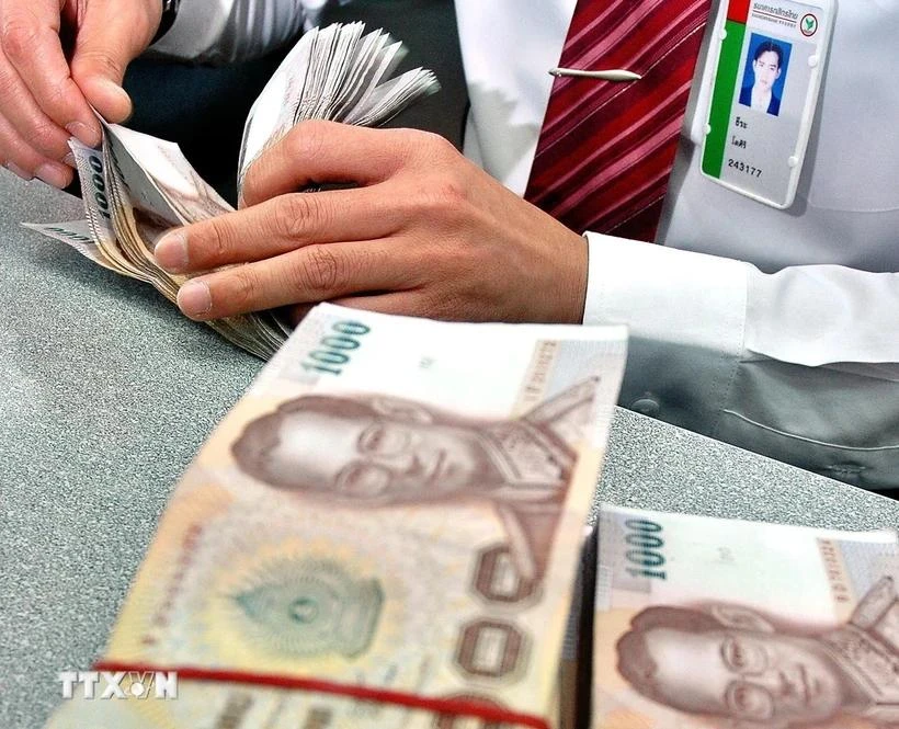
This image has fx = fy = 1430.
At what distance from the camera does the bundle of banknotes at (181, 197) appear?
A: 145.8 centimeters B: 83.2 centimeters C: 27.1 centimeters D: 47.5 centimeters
D
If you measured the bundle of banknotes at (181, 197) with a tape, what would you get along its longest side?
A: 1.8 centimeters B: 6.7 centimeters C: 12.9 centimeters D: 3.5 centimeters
C
